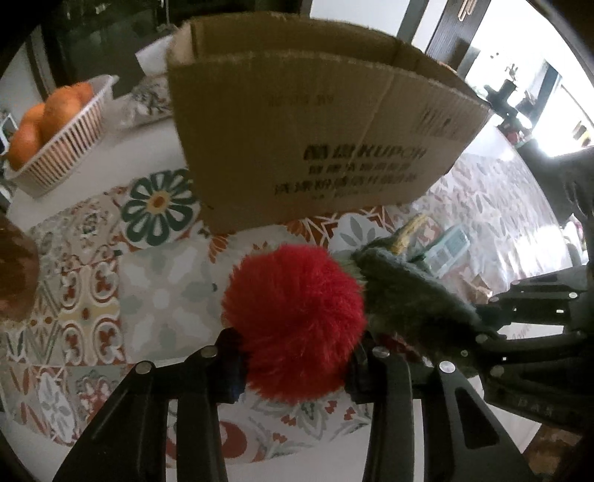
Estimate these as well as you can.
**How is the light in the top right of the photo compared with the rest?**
The top right is much brighter, with washed-out white areas.

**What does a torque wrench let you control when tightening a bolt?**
The tightening torque applied

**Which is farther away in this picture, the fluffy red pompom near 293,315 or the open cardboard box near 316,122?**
open cardboard box

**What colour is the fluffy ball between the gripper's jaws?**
Red

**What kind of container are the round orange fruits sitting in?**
Basket

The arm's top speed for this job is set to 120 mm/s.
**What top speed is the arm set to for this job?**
The arm's top speed is set to 120 mm/s.

